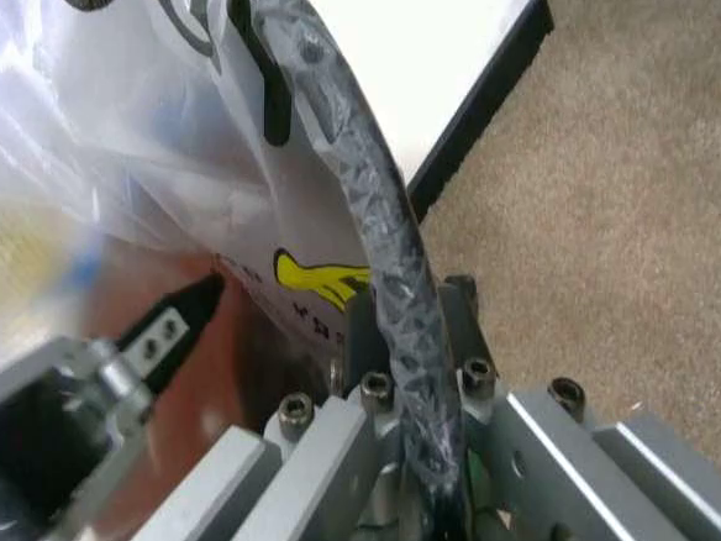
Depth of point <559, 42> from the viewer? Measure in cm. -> ~50.5 centimeters
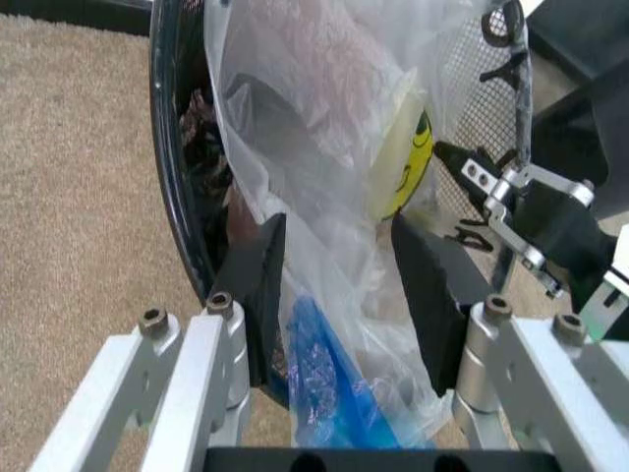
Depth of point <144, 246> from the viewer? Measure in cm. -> ~42.0 centimeters
